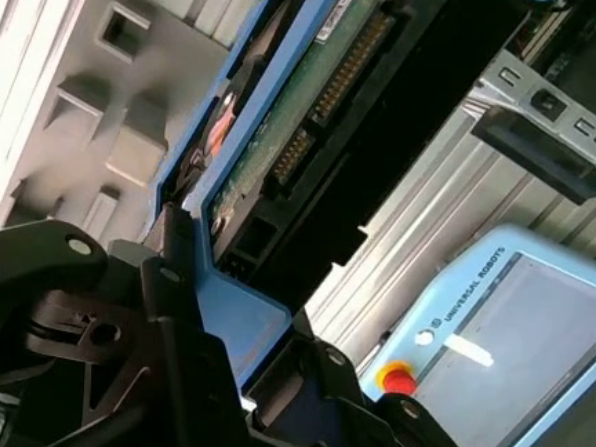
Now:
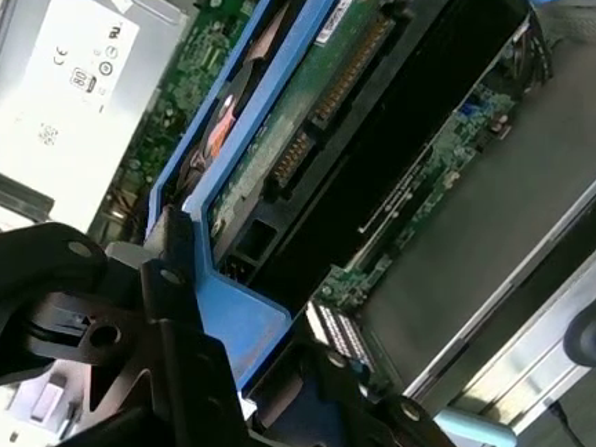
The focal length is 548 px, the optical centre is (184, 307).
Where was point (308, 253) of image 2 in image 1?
moved
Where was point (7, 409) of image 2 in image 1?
hidden
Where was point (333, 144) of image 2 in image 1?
moved
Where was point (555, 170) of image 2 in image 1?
out of view
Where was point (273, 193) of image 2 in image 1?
moved
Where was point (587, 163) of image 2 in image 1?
out of view
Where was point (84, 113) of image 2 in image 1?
out of view
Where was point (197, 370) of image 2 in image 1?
on the gripper
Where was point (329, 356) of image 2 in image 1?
on the gripper
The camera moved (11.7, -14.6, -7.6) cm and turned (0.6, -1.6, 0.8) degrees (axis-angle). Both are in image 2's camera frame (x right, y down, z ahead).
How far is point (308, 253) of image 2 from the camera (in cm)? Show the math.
In image 1: it moved, so can't triangulate
Estimated depth ≈ 13.7 cm
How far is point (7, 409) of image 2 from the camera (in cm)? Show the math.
In image 1: hidden, so can't triangulate
Estimated depth ≈ 56.9 cm
